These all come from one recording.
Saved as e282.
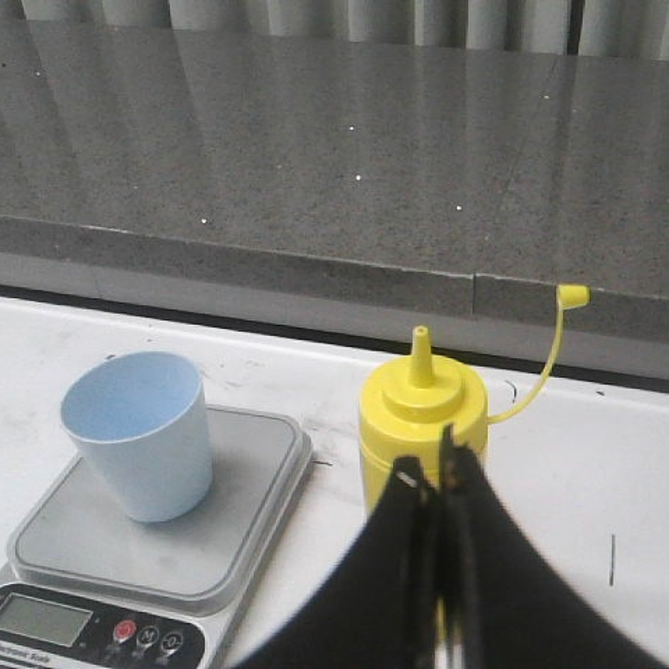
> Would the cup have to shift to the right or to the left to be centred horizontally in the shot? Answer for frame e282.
right
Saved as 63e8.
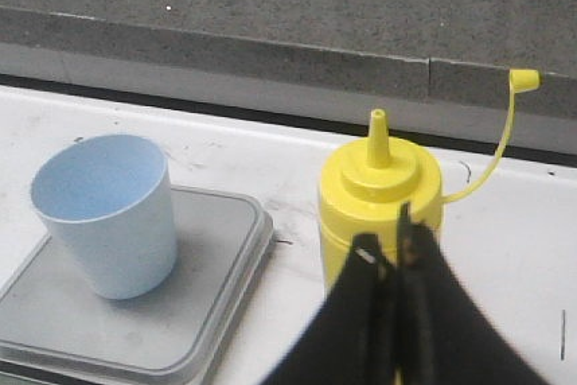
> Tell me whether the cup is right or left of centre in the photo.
left
